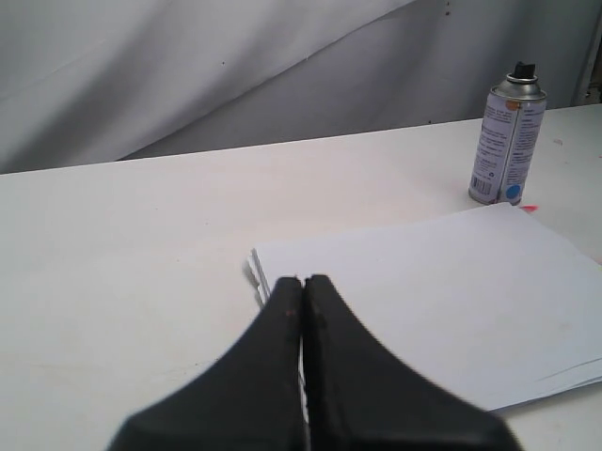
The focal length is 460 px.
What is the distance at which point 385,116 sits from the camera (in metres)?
1.162

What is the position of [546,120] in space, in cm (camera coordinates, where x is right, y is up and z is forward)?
(44.6, 15.2, 84.5)

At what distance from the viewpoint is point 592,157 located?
69.4 centimetres

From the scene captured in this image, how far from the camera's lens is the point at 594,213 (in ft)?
1.799

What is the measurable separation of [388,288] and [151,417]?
0.384 metres

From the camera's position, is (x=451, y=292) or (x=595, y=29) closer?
(x=451, y=292)

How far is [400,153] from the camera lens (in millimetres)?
711

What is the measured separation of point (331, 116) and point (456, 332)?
794 millimetres

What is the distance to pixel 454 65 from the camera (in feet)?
3.807

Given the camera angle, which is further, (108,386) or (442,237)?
(442,237)

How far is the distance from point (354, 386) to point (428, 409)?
11 millimetres

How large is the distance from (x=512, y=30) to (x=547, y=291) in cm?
95.8

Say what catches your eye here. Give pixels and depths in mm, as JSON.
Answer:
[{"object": "paper", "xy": [442, 292], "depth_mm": 420}, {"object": "can", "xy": [508, 138], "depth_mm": 526}]

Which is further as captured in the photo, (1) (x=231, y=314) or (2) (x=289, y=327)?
(1) (x=231, y=314)

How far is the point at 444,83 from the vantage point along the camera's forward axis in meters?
1.174

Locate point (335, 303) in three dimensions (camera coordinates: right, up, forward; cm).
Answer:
(0.8, -2.1, 10.1)

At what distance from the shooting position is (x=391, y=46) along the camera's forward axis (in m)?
1.076

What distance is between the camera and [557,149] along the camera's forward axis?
721 millimetres
